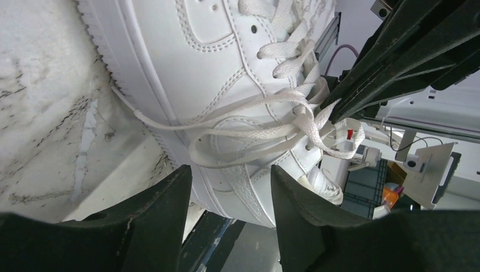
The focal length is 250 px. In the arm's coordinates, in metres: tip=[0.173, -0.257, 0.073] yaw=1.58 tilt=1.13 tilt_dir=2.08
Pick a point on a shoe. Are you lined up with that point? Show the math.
Shoe: pixel (212, 64)
Spot straight below the gripper: (214, 165)
Offset right in the image: about -0.005 m
Offset up in the image: about 0.062 m
Image right, in the arm's axes = (cos(yaw), sin(yaw)) = (cos(1.58), sin(1.58)) = (-0.009, 1.000)
Image up, in the arm's axes = (-sin(yaw), cos(yaw)) = (-1.000, -0.009)
Move = offset right * image right + offset up * image up = -0.005 * (-0.009, 1.000) + 0.062 * (-1.000, -0.009) = (-0.062, -0.006) m
New position = tip + move = (0.173, -0.257) + (-0.062, -0.006) = (0.111, -0.263) m
Distance to move = sqrt((-0.062)^2 + (-0.006)^2) = 0.062 m
Lined up (within 0.02 m)? 0.062 >= 0.02, so no
